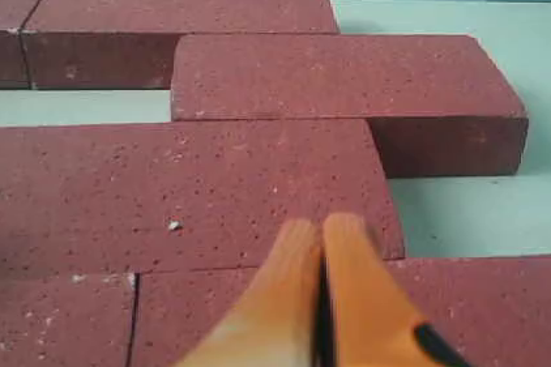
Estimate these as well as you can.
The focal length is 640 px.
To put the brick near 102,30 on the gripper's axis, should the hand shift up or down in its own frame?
down

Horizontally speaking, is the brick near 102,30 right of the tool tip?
No

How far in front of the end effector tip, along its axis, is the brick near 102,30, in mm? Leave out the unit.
367

